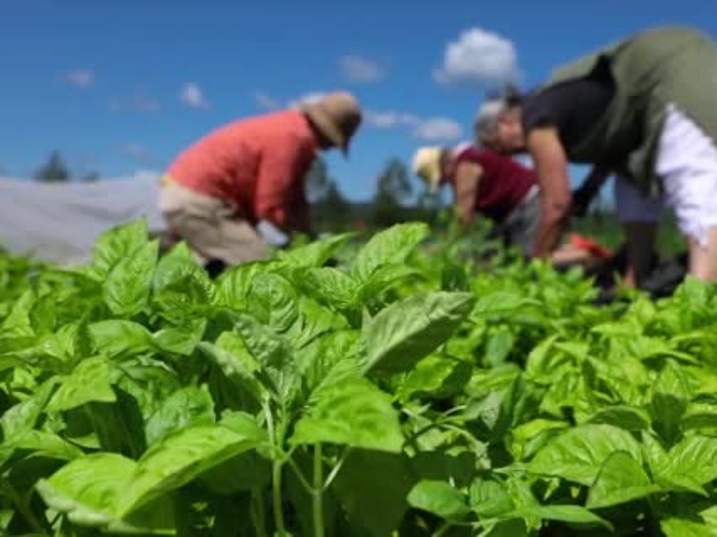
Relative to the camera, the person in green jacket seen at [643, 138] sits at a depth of 4.0m.
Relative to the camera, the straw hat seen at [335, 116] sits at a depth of 4.8m.
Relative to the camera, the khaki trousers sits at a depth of 4.8m.
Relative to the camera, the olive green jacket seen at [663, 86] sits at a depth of 3.8m.
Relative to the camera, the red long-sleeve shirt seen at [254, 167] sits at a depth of 4.7m.
